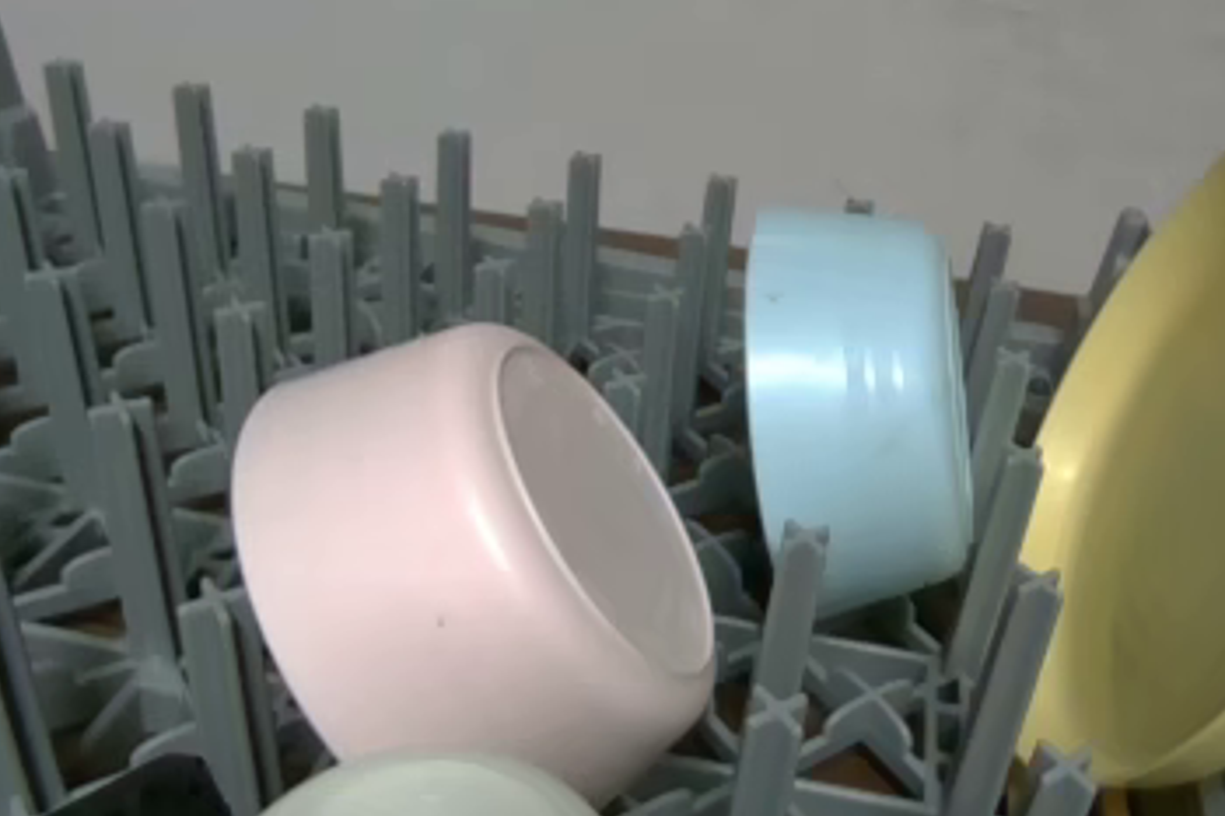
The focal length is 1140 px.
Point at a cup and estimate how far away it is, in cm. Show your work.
Location: (852, 316)
Edge pixels: (839, 215), (873, 599)
Span in pixels = sqrt((873 - 839)^2 + (599 - 215)^2) = 386 px
Actual span: about 9.9 cm
Depth = focal length * actual span / span in pixels = 1140 * 9.9 / 386 = 29.2 cm
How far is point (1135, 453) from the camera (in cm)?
34.4
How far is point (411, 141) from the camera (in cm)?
58.8
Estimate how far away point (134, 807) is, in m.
0.083
